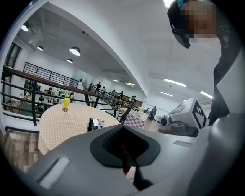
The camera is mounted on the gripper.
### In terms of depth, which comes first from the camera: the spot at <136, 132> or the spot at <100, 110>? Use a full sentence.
When the spot at <136, 132> and the spot at <100, 110> are compared by distance to the camera, the closer is the spot at <136, 132>.

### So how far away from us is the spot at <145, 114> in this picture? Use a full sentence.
The spot at <145, 114> appears at a camera distance of 147.4 centimeters.

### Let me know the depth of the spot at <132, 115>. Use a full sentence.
The camera is separated from the spot at <132, 115> by 148.0 centimeters.

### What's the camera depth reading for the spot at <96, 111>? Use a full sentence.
By my estimate, the spot at <96, 111> is 72.8 centimeters from the camera.

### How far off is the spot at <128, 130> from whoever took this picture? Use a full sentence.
In this image, the depth of the spot at <128, 130> is roughly 8.9 centimeters.

